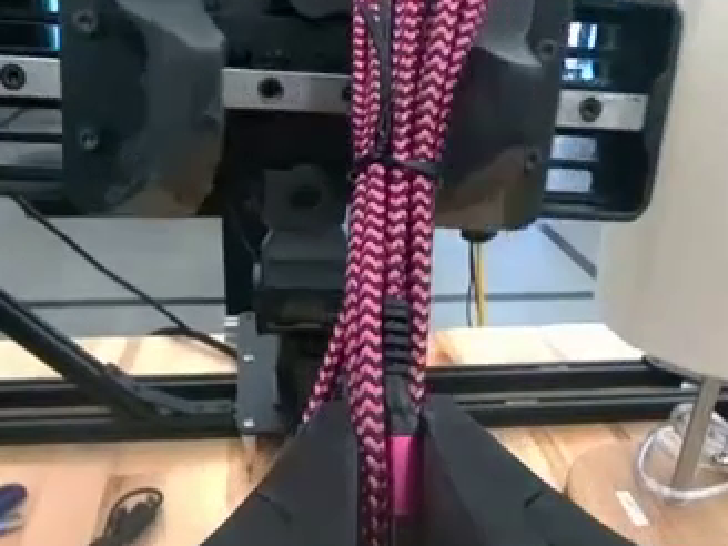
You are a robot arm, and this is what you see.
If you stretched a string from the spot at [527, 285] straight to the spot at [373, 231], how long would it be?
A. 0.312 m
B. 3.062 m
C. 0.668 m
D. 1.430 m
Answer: B
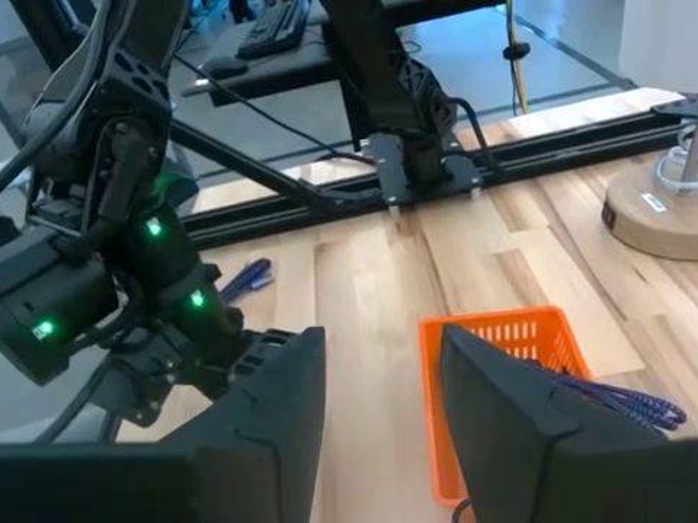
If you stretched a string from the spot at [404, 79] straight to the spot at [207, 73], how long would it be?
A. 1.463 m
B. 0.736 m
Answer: B
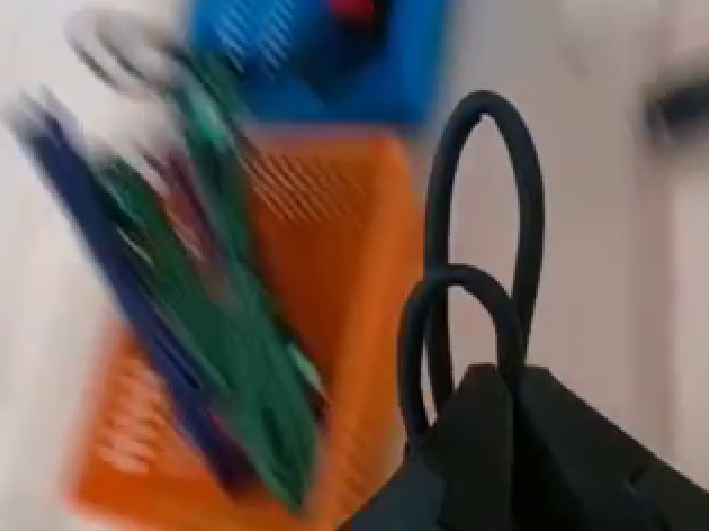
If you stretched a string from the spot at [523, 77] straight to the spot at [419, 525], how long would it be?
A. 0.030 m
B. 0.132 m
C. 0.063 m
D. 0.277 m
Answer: D
